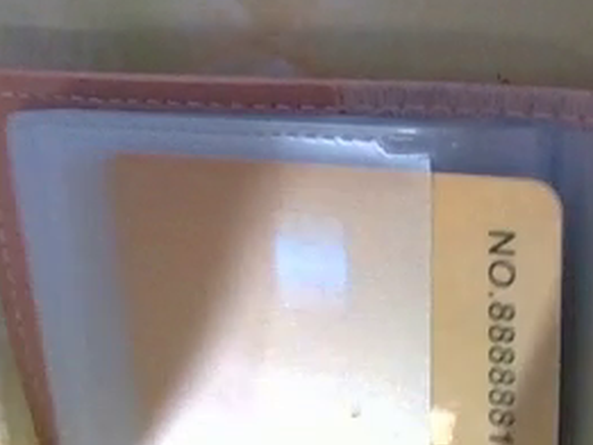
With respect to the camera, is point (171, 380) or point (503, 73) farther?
point (171, 380)

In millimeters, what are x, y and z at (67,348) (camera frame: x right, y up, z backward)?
(-32, -18, -132)

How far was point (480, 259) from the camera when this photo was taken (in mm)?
91

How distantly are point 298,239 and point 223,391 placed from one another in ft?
0.09

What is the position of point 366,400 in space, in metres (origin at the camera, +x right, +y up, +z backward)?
(0.008, -0.021, -0.105)

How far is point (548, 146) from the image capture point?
0.285 feet

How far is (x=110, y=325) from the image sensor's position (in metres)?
0.13

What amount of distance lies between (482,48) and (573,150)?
15 mm

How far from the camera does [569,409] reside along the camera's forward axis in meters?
0.09

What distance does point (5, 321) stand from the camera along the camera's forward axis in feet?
0.49

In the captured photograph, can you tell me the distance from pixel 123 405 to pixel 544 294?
2.61 inches

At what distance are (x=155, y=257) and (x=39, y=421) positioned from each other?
0.140 ft

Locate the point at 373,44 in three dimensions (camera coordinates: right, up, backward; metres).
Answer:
(0.009, 0.020, -0.099)

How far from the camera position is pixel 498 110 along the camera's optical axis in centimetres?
9.1

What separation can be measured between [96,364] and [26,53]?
0.144 ft

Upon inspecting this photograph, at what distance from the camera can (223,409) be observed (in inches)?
4.67

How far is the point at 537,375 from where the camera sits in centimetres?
9.0

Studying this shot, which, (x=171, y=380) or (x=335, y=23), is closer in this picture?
(x=335, y=23)

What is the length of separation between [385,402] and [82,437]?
0.173 ft

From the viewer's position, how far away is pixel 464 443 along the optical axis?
0.321 feet
